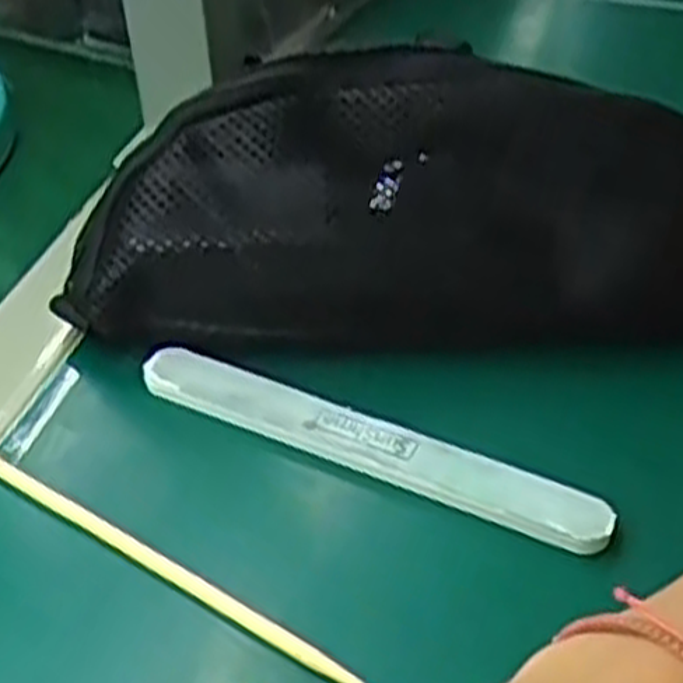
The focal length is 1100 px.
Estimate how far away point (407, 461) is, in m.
0.367
